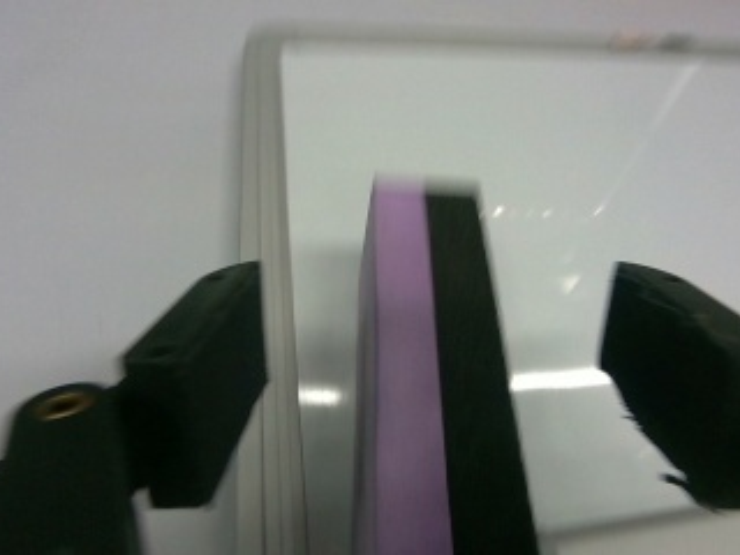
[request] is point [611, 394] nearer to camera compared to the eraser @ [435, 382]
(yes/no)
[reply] No.
